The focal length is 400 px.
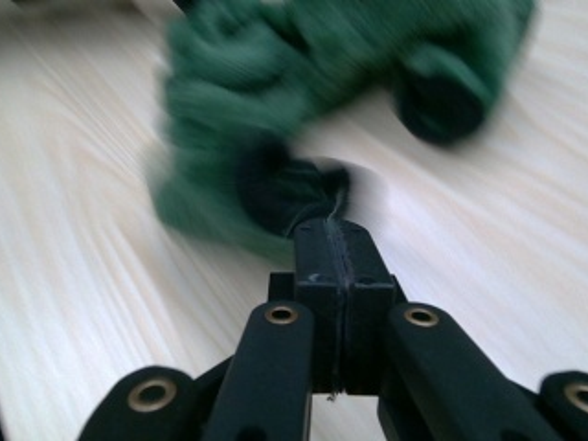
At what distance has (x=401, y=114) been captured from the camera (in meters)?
0.197

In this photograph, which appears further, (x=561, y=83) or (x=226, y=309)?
(x=561, y=83)

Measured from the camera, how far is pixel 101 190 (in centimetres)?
19.4

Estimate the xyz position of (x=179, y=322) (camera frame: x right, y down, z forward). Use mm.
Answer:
(-44, 39, 153)

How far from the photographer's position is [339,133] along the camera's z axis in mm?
203

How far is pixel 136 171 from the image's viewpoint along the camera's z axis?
199mm

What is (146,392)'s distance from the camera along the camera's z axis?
5.6 cm

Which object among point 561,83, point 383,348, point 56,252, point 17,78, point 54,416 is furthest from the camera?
point 17,78

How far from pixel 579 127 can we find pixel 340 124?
11.5 centimetres

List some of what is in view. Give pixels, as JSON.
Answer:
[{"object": "dark cuff", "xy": [291, 193]}]

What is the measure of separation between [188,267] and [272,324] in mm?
108

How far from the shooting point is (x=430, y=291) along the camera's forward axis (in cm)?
15.3

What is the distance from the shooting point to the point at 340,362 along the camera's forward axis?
7.7cm

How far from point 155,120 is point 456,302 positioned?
17.7cm

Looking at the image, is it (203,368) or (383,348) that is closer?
(383,348)

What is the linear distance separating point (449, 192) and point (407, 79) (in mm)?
56

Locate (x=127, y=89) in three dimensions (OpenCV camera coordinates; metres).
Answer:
(-0.101, -0.080, 0.239)

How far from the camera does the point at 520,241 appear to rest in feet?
0.530
